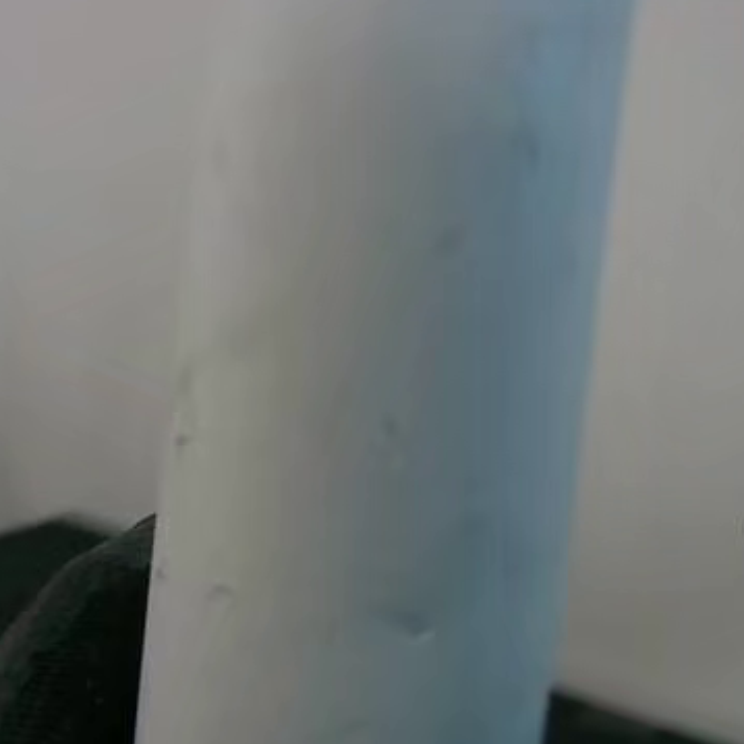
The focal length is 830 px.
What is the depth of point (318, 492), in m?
0.055
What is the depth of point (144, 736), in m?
0.064
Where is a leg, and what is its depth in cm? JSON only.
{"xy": [376, 469], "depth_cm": 5.5}
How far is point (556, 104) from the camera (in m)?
0.056
